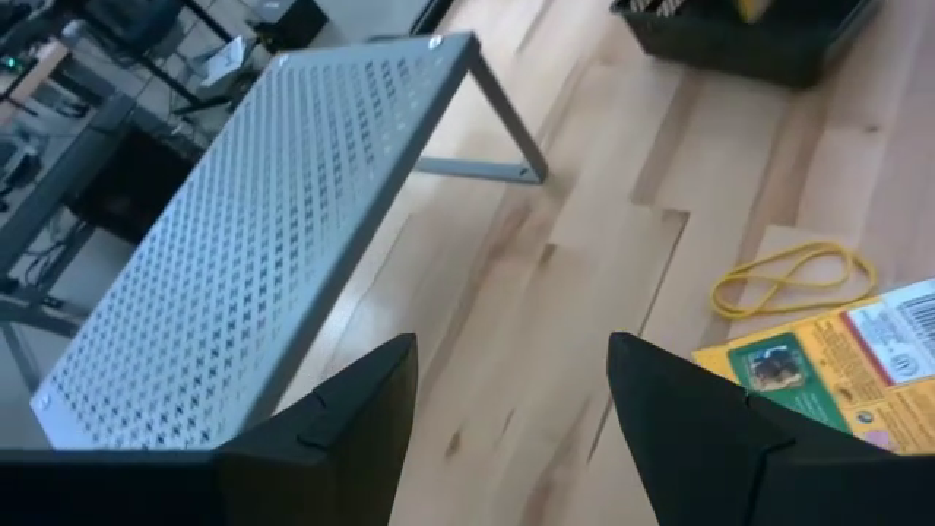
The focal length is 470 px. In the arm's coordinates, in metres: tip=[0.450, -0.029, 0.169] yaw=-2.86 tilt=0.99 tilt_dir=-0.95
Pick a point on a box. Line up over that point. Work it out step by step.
Box: pixel (842, 364)
Spot straight below the gripper: (648, 466)
Gap right in the image ≈ 0.097 m
Gap up in the image ≈ 0.036 m
Image right, in the arm's axes = (cos(yaw), sin(yaw)) = (cos(-2.86), sin(-2.86)) = (-0.961, -0.278)
Image up, in the arm's axes = (-sin(yaw), cos(yaw)) = (0.278, -0.961)
Move = gap right × image right + gap up × image up = 0.097 × (-0.961, -0.278) + 0.036 × (0.278, -0.961) = (-0.083, -0.062) m
Goal = tip + move = (0.450, -0.029) + (-0.083, -0.062) = (0.367, -0.091) m
Length of the move = √((-0.083)² + (-0.062)²) = 0.104 m
Lined up to begin with (within 0.02 m)? 0.104 ≥ 0.02, so no
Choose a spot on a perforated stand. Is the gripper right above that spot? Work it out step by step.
Perforated stand: pixel (177, 366)
Spot straight below the gripper: (648, 466)
Gap right in the image ≈ -0.217 m
Gap up in the image ≈ 0.047 m
Image right, in the arm's axes = (cos(yaw), sin(yaw)) = (cos(-2.86), sin(-2.86)) = (-0.961, -0.278)
Image up, in the arm's axes = (-sin(yaw), cos(yaw)) = (0.278, -0.961)
Move = gap right × image right + gap up × image up = -0.217 × (-0.961, -0.278) + 0.047 × (0.278, -0.961) = (0.222, 0.015) m
Goal = tip + move = (0.450, -0.029) + (0.222, 0.015) = (0.672, -0.014) m
Length of the move = √(0.222² + 0.015²) = 0.223 m
Lined up (within 0.02 m)? 0.223 ≥ 0.02, so no
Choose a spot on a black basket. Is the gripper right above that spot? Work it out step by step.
Black basket: pixel (780, 50)
Spot straight below the gripper: (648, 466)
Gap right in the image ≈ 0.128 m
Gap up in the image ≈ 0.222 m
Image right, in the arm's axes = (cos(yaw), sin(yaw)) = (cos(-2.86), sin(-2.86)) = (-0.961, -0.278)
Image up, in the arm's axes = (-sin(yaw), cos(yaw)) = (0.278, -0.961)
Move = gap right × image right + gap up × image up = 0.128 × (-0.961, -0.278) + 0.222 × (0.278, -0.961) = (-0.061, -0.249) m
Goal = tip + move = (0.450, -0.029) + (-0.061, -0.249) = (0.389, -0.278) m
Length of the move = √((-0.061)² + (-0.249)²) = 0.256 m
Lined up (within 0.02 m)? 0.256 ≥ 0.02, so no
